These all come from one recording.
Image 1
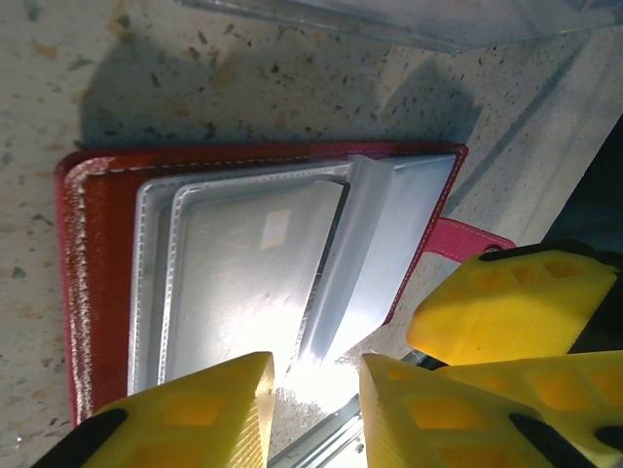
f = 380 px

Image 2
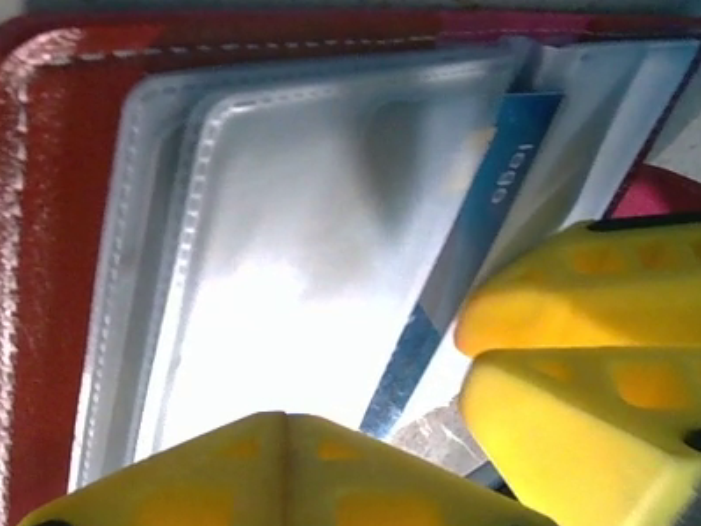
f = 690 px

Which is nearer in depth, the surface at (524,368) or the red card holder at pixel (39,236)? I'd say the red card holder at pixel (39,236).
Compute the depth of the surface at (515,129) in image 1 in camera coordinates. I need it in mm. Around 219 mm.
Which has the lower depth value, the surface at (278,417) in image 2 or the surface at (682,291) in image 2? I'd say the surface at (278,417) in image 2.
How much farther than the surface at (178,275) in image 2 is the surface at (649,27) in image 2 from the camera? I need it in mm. The gap is 58 mm.
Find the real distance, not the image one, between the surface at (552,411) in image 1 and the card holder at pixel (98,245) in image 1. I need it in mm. approx 100 mm
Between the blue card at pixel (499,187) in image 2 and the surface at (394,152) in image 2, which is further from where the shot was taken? The blue card at pixel (499,187) in image 2 is farther.
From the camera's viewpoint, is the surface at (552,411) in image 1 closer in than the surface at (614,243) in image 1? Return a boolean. true
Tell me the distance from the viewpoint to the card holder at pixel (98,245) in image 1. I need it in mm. The depth is 69 mm.
